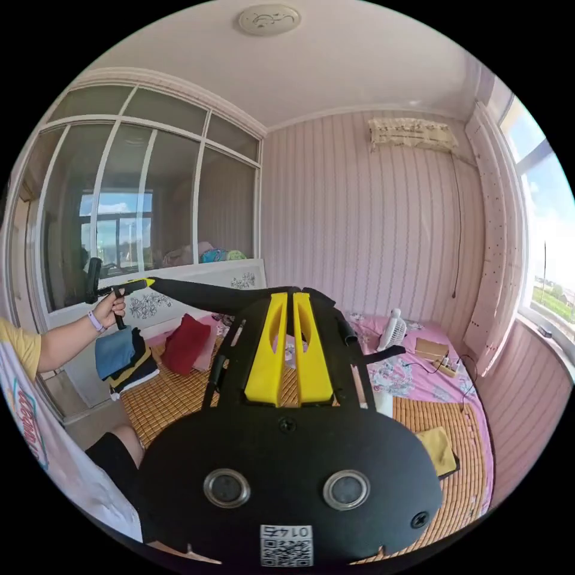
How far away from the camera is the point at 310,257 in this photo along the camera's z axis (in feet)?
6.46

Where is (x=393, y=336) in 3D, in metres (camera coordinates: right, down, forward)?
(0.768, 0.327, 1.063)

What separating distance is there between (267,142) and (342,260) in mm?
2026

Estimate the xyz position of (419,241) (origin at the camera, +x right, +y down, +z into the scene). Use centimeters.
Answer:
(126.9, -49.4, 129.1)

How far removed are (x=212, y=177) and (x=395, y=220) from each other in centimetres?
201.3

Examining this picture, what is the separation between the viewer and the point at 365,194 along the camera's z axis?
1455 millimetres

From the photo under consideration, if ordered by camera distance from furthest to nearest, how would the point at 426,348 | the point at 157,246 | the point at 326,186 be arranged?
the point at 326,186
the point at 157,246
the point at 426,348

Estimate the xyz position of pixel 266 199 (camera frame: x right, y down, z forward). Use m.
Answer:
(-0.308, -1.260, 2.085)

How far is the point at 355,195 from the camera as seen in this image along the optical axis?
1.51 meters

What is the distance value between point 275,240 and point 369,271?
4.103ft

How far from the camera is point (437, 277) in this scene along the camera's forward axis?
1.27 m

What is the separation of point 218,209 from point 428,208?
7.431 feet

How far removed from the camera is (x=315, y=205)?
69.75 inches

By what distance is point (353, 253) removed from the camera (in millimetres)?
1694

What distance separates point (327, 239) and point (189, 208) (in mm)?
1536

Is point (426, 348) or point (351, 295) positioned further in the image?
point (351, 295)

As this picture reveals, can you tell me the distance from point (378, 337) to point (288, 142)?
249.7 centimetres

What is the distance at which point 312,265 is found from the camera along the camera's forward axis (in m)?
1.97

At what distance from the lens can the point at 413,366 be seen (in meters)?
0.85

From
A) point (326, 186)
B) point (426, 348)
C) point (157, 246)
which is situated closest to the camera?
point (426, 348)

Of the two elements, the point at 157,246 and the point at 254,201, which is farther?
the point at 254,201

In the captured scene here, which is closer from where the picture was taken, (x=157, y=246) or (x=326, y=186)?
(x=157, y=246)

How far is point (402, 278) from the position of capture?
57.71 inches
